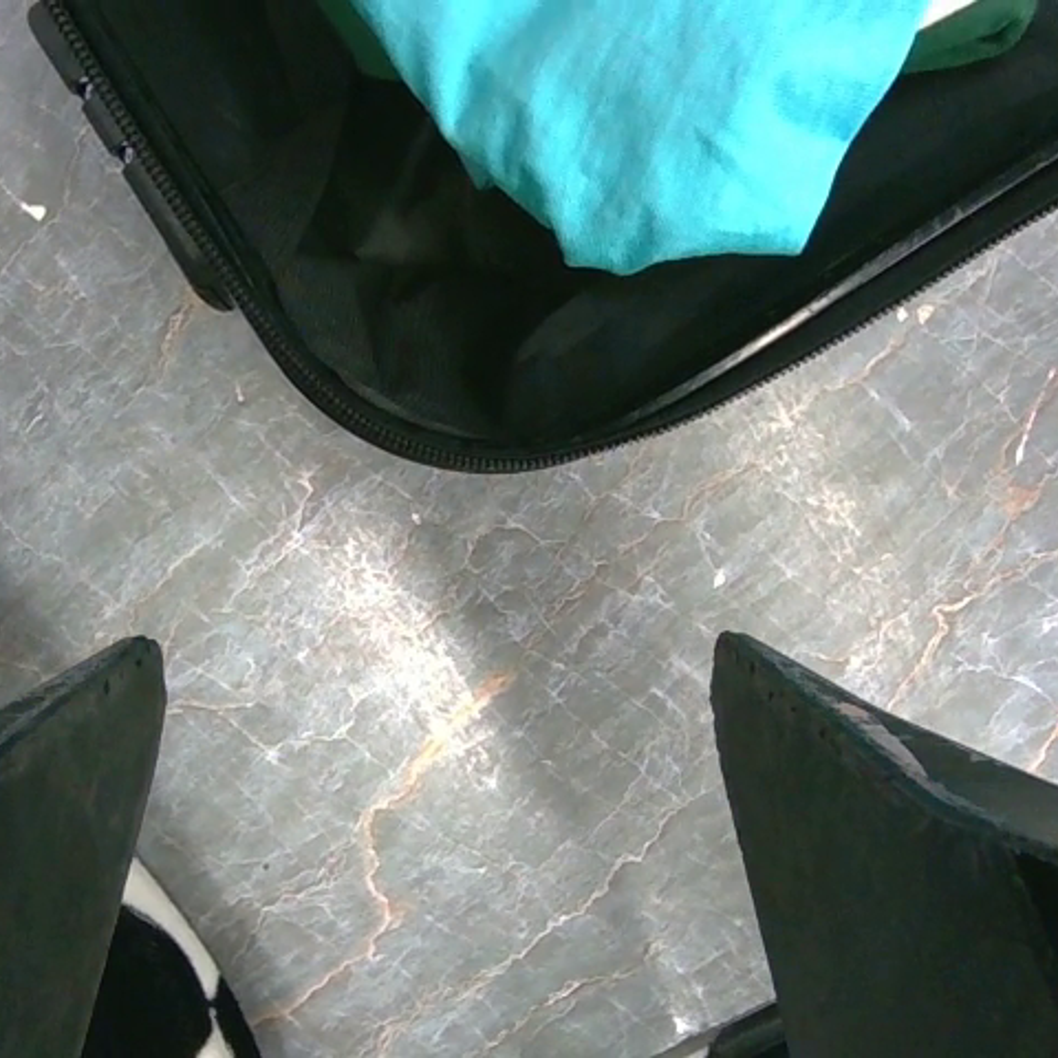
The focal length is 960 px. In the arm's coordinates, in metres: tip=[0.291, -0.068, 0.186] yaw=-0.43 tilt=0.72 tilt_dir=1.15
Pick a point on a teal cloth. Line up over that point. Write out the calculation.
Teal cloth: pixel (660, 115)
Going straight down, the gripper lands at: (439, 502)
Offset right in the image ≈ 0.046 m
Offset up in the image ≈ 0.094 m
Image right, in the arm's axes = (cos(yaw), sin(yaw)) = (cos(-0.43), sin(-0.43)) = (0.909, -0.417)
Image up, in the arm's axes = (-sin(yaw), cos(yaw)) = (0.417, 0.909)
Move = offset right × image right + offset up × image up = 0.046 × (0.909, -0.417) + 0.094 × (0.417, 0.909) = (0.081, 0.066) m
Target = tip + move = (0.291, -0.068) + (0.081, 0.066) = (0.372, -0.002) m
Length of the move = √(0.081² + 0.066²) = 0.104 m
Lined up before moving (within 0.02 m)? 0.104 ≥ 0.02, so no
